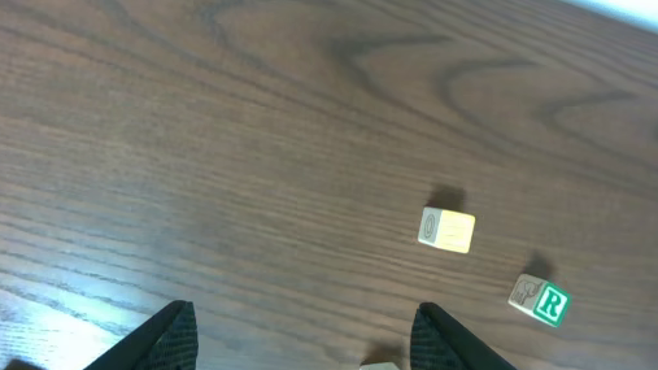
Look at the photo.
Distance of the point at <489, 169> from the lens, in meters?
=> I'd say 0.385m.
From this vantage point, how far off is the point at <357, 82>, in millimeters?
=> Its depth is about 350mm.
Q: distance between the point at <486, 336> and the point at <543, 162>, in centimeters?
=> Close to 16.6cm.
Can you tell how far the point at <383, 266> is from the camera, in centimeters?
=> It's about 36.0cm away.
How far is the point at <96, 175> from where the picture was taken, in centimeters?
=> Roughly 29.8cm.
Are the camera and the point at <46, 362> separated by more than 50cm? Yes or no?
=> No.
